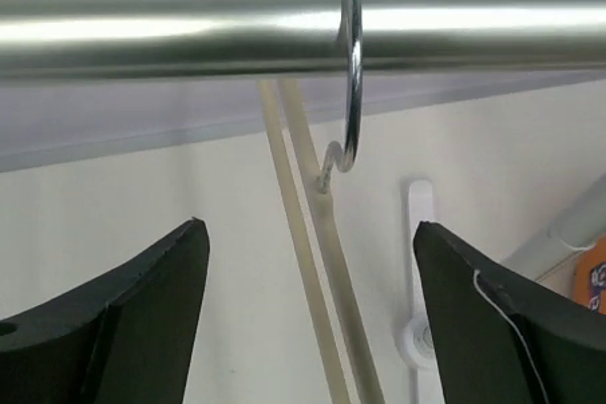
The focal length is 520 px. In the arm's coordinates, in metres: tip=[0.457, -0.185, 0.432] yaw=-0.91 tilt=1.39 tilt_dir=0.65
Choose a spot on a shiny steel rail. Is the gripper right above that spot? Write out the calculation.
Shiny steel rail: at (92, 31)
Spot straight below the gripper: (279, 400)
Gap right in the picture: about -0.047 m
Gap up in the picture: about 0.011 m
Picture right, in the arm's axes = (cos(yaw), sin(yaw)) = (cos(-0.91), sin(-0.91)) = (0.614, -0.790)
Picture up, in the arm's axes = (-sin(yaw), cos(yaw)) = (0.790, 0.614)
Move = gap right * picture right + gap up * picture up = -0.047 * (0.614, -0.790) + 0.011 * (0.790, 0.614) = (-0.020, 0.044) m
Goal = tip + move = (0.457, -0.185) + (-0.020, 0.044) = (0.437, -0.141) m
Length of the move = sqrt((-0.020)^2 + 0.044^2) = 0.048 m
Lined up (within 0.02 m)? 0.048 >= 0.02, so no
